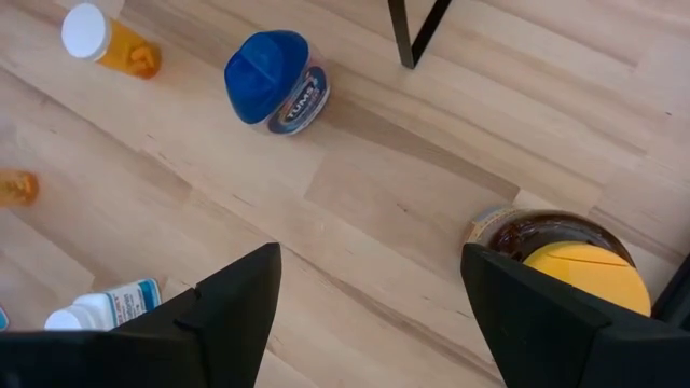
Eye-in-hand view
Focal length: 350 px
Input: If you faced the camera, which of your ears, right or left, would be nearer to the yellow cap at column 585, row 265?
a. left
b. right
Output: a
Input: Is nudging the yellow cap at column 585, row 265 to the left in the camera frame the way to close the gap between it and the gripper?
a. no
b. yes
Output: b
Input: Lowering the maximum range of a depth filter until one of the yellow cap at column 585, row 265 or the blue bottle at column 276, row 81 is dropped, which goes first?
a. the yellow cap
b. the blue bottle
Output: b
